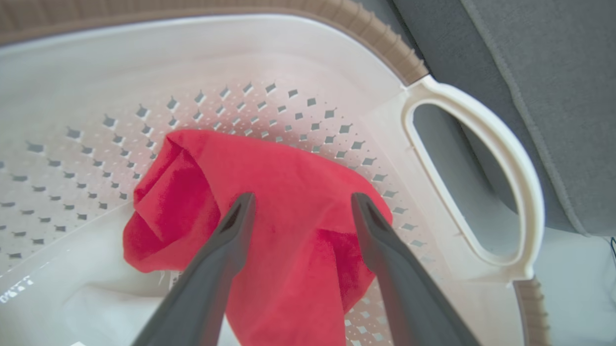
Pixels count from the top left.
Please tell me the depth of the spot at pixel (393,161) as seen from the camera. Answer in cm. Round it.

13 centimeters

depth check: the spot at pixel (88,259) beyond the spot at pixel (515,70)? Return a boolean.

False

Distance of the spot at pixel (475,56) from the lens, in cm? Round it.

27 centimeters

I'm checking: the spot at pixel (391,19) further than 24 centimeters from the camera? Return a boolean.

True

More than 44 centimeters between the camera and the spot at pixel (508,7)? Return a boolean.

False

